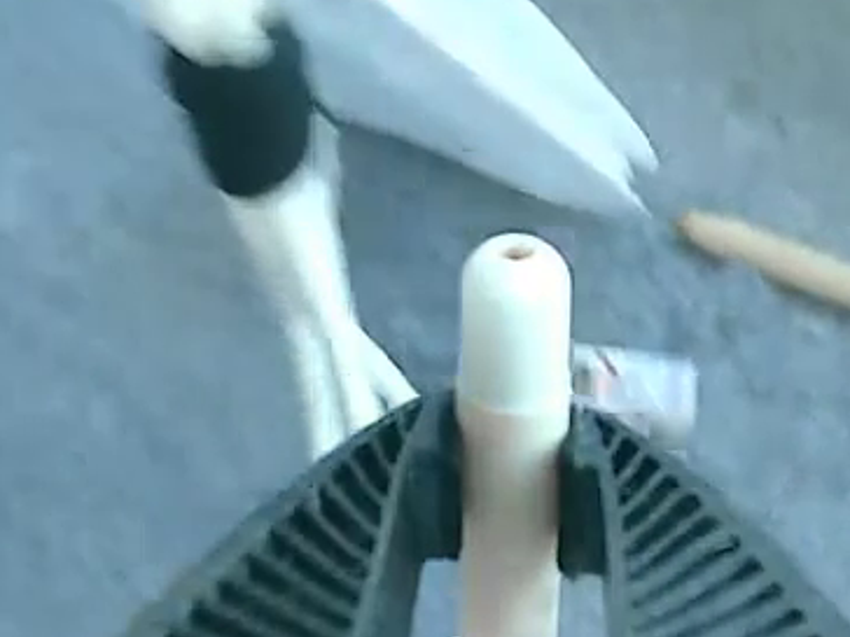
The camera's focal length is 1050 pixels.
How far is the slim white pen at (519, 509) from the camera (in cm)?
13.1
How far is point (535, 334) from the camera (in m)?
0.117
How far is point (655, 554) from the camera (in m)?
0.099
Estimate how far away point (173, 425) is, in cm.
28.3
